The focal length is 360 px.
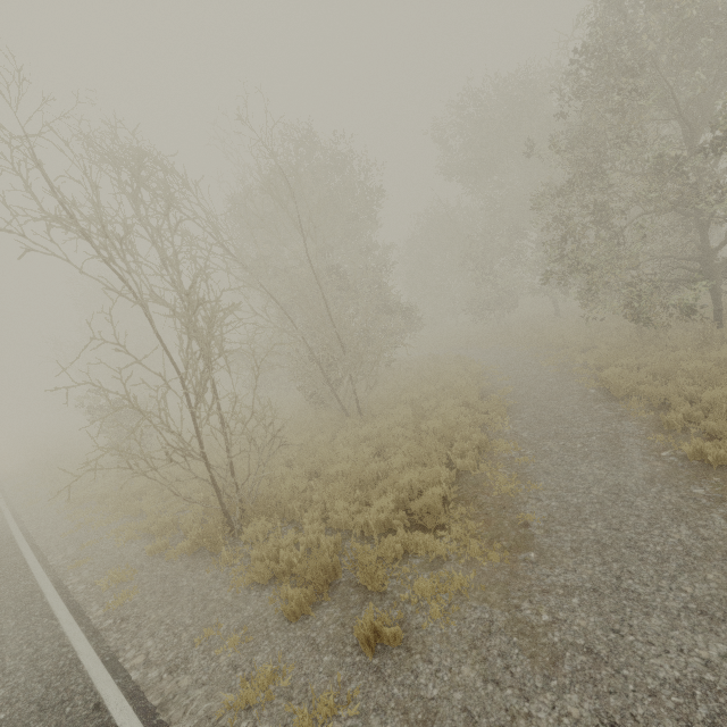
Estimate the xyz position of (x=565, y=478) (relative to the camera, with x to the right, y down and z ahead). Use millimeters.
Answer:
(3946, 2256, 7113)

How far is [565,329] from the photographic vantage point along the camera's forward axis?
799 inches

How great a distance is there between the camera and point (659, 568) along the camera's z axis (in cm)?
465

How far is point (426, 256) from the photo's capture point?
33.0 metres

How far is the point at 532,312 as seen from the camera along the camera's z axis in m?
32.9

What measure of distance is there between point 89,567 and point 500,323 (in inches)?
1136

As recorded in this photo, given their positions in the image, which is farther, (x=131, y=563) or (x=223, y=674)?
(x=131, y=563)

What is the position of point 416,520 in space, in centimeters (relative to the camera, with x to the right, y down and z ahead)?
(97, 288, 666)

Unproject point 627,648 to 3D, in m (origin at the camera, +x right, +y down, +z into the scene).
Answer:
(2.66, 2.87, 3.66)

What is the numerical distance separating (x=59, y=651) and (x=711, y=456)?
11.0 metres

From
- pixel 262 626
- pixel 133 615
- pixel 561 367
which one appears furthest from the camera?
pixel 561 367

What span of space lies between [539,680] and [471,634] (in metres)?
0.81

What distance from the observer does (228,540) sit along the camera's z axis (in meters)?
7.50

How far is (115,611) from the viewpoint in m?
6.36

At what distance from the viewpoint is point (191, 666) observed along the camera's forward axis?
481 centimetres

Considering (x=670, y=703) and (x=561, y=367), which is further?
(x=561, y=367)

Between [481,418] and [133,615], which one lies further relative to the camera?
[481,418]

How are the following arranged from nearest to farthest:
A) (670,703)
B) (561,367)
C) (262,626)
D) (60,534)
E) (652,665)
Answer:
(670,703) < (652,665) < (262,626) < (60,534) < (561,367)

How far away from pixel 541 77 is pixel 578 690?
99.6 ft

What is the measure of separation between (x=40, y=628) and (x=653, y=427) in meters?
12.5

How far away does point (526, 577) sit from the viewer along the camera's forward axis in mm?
4980

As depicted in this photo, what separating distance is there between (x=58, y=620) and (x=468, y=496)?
7.67 meters
